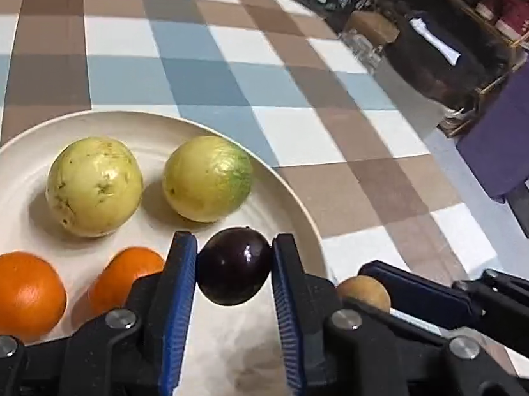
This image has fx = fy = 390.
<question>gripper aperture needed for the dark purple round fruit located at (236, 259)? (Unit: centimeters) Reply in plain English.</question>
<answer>The width of the dark purple round fruit located at (236, 259) is 3 centimeters.</answer>
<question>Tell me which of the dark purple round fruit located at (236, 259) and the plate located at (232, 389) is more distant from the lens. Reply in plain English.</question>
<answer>Of the pair the dark purple round fruit located at (236, 259) and the plate located at (232, 389), the one farther out is the plate.</answer>
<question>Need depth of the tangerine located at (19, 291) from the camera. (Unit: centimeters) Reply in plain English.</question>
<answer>The tangerine located at (19, 291) is at a depth of 13 centimeters.</answer>
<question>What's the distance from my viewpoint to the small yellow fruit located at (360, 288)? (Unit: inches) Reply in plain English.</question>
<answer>The camera is separated from the small yellow fruit located at (360, 288) by 6 inches.</answer>
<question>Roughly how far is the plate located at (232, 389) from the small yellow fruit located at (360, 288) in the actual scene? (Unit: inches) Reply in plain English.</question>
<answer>The distance of the plate located at (232, 389) from the small yellow fruit located at (360, 288) is about 3 inches.</answer>
